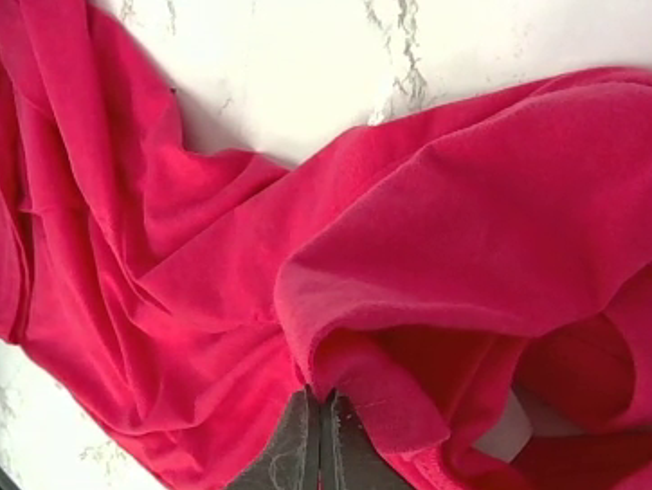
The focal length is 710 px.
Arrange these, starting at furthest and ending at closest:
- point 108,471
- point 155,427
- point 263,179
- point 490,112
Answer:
1. point 108,471
2. point 155,427
3. point 263,179
4. point 490,112

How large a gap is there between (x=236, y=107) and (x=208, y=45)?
0.111ft

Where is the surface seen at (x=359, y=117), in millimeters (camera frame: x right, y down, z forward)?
(13, -49, 283)

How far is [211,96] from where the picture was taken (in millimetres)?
342

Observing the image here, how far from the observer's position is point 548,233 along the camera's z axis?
189 millimetres

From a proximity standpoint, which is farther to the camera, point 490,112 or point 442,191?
point 490,112

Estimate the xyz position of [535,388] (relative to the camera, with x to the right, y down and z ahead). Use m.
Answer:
(0.067, 0.046, 0.222)

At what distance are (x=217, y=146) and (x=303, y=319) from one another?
0.668 ft

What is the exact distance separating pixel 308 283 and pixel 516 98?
0.105 m

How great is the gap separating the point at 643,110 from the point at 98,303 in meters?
0.316

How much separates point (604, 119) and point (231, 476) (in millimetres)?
258

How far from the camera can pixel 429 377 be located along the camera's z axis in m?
0.183

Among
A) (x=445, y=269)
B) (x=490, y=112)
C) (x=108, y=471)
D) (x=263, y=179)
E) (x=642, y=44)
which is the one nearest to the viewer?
(x=445, y=269)

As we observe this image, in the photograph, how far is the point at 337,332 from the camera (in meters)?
0.153

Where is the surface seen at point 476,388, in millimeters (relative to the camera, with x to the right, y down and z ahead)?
(42, 40, 193)

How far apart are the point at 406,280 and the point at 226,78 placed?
190mm

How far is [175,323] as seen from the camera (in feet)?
1.173

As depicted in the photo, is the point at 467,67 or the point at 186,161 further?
the point at 186,161

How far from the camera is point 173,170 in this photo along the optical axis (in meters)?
0.330

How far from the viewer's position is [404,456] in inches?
7.16

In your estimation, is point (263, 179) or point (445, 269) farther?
point (263, 179)

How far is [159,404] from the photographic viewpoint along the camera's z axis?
372 mm

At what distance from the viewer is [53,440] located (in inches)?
20.66
